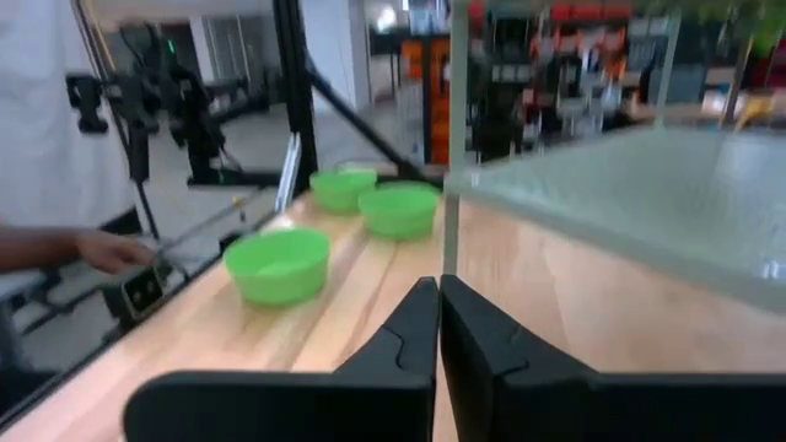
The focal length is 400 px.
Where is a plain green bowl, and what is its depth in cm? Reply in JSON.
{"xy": [276, 259], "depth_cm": 51.1}
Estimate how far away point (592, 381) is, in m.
0.04
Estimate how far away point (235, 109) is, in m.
0.91
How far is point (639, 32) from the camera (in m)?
2.34
